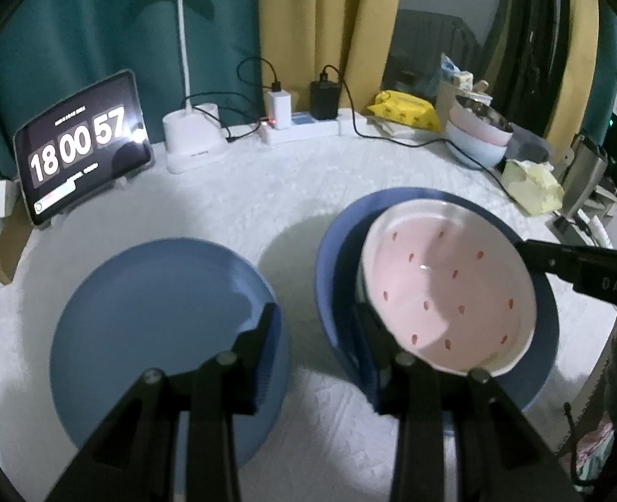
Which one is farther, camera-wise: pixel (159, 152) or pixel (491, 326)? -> pixel (159, 152)
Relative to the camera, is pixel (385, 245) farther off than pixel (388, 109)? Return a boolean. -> False
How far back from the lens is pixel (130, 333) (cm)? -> 16.1
